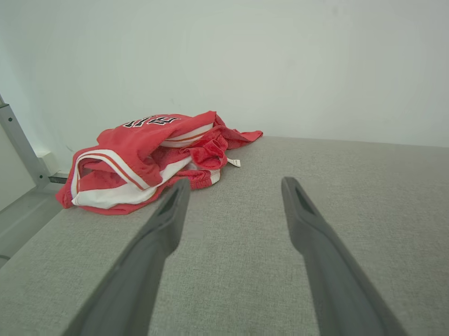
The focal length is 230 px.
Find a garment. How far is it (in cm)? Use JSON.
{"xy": [144, 159], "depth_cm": 28.6}
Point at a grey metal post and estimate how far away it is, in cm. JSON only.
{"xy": [20, 140], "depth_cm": 73.6}
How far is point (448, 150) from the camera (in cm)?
42.2
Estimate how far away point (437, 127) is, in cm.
57.9
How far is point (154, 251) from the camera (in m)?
0.073
